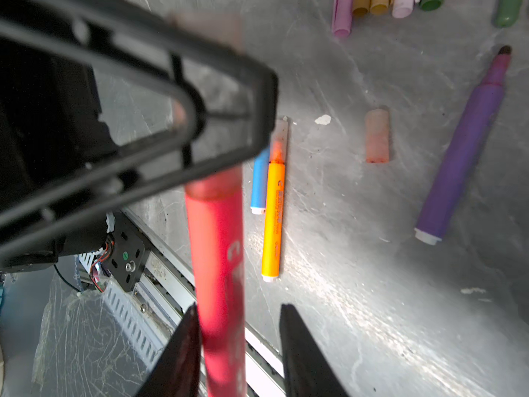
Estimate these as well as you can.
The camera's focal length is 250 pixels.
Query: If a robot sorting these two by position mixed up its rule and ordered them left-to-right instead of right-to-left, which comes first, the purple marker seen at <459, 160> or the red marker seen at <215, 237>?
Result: the red marker
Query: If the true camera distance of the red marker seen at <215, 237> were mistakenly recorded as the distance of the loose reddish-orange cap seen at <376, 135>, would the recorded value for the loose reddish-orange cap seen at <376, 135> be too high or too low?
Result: too low
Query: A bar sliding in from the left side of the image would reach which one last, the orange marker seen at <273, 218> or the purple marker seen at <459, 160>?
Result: the purple marker
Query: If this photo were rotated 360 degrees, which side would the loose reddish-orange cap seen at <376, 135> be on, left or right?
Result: right
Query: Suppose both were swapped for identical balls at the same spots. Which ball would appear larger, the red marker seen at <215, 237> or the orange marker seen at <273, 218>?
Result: the red marker
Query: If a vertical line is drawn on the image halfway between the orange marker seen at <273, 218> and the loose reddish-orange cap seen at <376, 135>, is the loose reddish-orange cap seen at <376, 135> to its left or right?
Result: right
